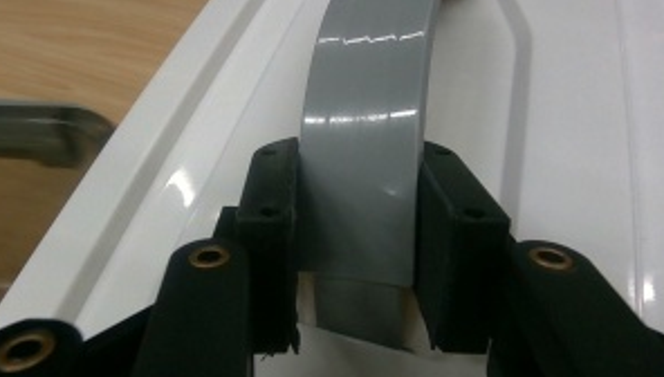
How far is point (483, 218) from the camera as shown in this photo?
0.08 m

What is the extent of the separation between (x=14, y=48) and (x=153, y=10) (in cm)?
12.7

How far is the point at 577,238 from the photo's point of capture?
0.12 metres

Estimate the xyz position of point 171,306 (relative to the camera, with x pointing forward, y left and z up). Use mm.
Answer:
(62, 21, -15)

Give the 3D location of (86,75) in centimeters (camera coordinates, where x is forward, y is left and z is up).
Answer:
(38.8, 20.4, 9.4)

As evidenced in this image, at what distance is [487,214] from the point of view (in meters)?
0.08

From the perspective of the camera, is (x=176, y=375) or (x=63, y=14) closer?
(x=176, y=375)

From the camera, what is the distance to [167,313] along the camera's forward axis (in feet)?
0.20

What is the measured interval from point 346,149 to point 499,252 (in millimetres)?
35

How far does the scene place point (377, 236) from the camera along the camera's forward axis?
0.315 feet

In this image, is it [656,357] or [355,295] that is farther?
[355,295]

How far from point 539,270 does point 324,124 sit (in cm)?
4.8

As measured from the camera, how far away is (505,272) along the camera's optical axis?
7.6 cm

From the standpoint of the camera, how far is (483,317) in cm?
8.2

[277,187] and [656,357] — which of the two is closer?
[656,357]

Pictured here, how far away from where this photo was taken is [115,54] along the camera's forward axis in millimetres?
404

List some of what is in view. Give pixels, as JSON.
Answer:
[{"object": "grey arched handle", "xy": [377, 102]}, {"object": "lid", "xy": [613, 115]}]
